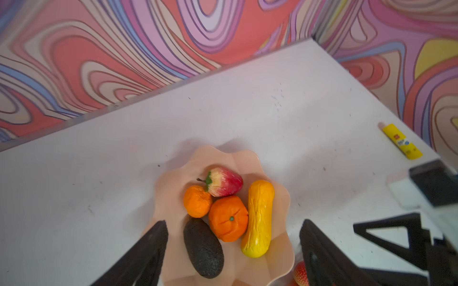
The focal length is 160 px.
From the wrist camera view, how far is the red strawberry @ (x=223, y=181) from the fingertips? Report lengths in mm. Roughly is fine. about 201 mm
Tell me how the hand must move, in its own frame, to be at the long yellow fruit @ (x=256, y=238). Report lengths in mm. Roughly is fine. right by 45 mm, then down by 163 mm, then forward by 104 mm
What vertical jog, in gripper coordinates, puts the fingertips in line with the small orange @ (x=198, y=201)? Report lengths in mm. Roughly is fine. down by 129 mm
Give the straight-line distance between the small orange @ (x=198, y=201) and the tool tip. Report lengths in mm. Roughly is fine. about 204 mm
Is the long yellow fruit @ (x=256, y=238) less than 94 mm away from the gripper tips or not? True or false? false
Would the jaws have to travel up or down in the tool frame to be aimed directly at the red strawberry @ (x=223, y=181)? down
